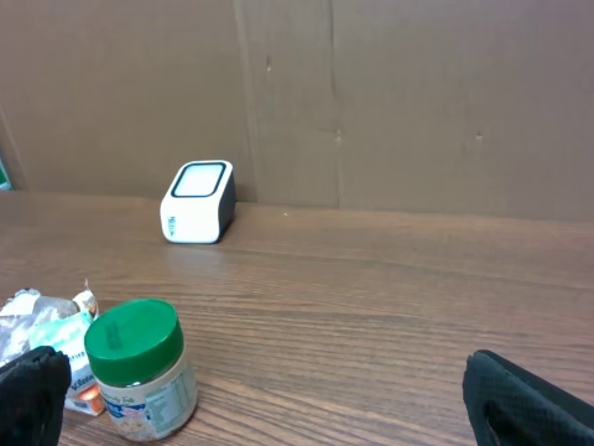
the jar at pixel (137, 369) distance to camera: 25.6 centimetres
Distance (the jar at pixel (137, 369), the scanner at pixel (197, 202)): 33.0 centimetres
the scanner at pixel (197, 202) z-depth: 56.0 centimetres
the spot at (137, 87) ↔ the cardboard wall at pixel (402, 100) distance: 45.5 centimetres
